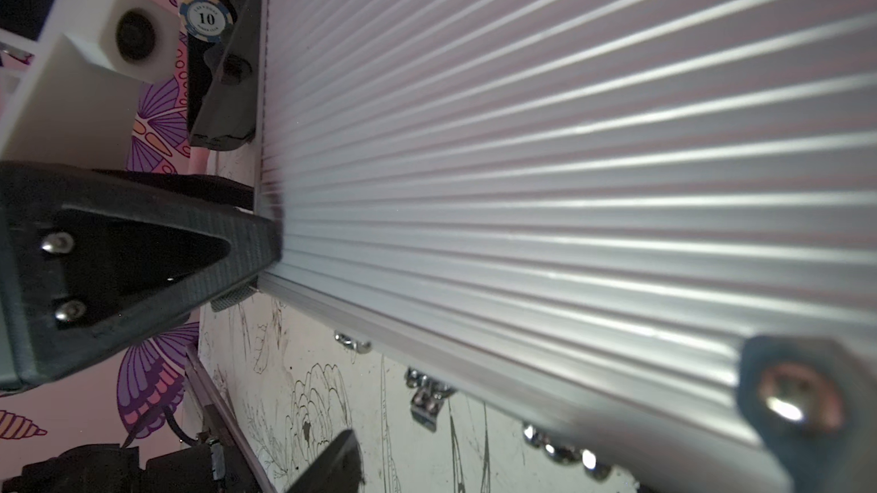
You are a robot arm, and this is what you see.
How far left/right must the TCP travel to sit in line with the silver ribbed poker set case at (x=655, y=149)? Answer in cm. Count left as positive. -2
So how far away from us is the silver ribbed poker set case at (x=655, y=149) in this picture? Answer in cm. 6
